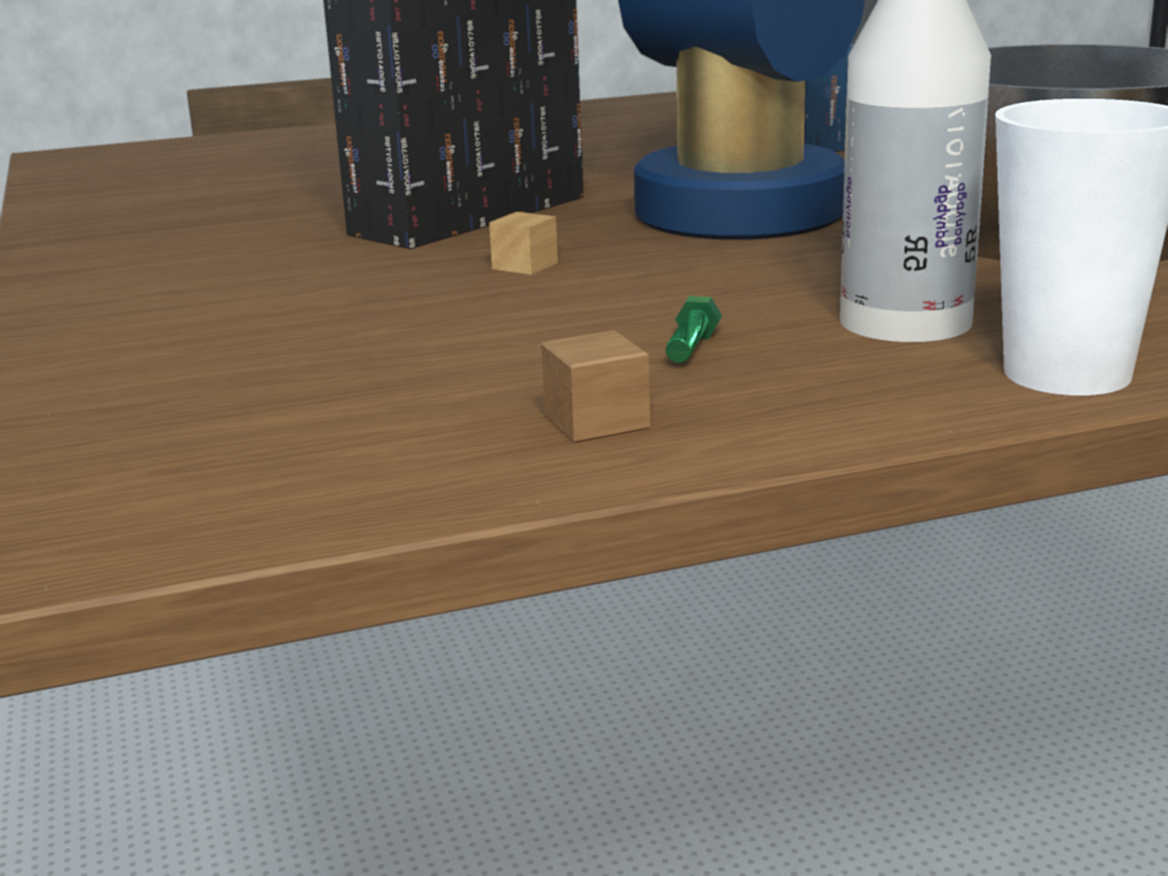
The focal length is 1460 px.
Compute the depth of the bolt near <692, 327> in camera coordinates. Report lengths in cm.
67
What's the distance to the cube near <524, 242> from the camera position? Report lengths in cm.
81
What distance separates the cup near <1078, 237> from the bolt near <692, 327>? Report lengths in cm.
18
Find the distance between the point at <1162, 213> and the camera. Report lengths in cm.
59
I'm trying to figure out if the point at <325, 347> or the cup near <1078, 237> is closer to the camera. Which?
cup near <1078, 237>
Is it the point at <200, 726> or the point at <388, 100> that's closer to the camera?
point at <388, 100>
Please give distance of the point at <1162, 213> from the cube near <524, 242>. Report lengths in cm.
35
The point at <1011, 101> and the point at <689, 671>: which of them is farther from the lens?
point at <689, 671>
